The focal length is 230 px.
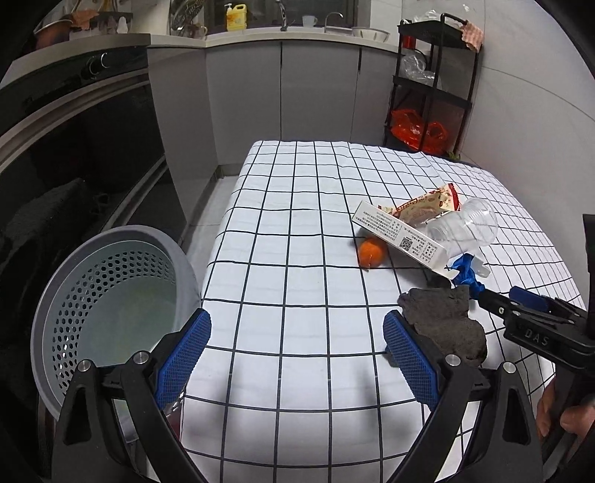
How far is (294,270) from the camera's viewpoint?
9.15 inches

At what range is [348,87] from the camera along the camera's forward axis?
0.856 meters

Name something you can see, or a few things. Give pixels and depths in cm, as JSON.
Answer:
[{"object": "table", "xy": [304, 178], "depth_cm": 36.1}, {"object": "grey perforated bin", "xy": [111, 282], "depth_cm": 26.8}, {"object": "orange fruit", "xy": [369, 253], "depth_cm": 22.6}]

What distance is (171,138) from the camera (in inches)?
24.10

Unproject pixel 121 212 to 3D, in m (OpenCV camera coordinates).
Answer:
(-0.413, -0.085, 0.409)

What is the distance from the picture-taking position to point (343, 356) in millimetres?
171

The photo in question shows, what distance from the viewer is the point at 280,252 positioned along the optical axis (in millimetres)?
250

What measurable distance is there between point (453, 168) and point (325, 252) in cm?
46.5

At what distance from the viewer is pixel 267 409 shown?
0.454 ft

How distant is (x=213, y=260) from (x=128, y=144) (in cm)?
45.0

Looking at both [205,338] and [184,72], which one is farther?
[184,72]

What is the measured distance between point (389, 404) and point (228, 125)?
1.203 m

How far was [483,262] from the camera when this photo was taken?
0.723 feet

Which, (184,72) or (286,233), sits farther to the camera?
(184,72)

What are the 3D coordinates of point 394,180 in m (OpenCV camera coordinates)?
(0.173, -0.124, 0.375)

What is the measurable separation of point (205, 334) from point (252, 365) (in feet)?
0.268

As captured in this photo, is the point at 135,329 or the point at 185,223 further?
the point at 185,223

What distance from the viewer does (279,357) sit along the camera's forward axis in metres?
0.169
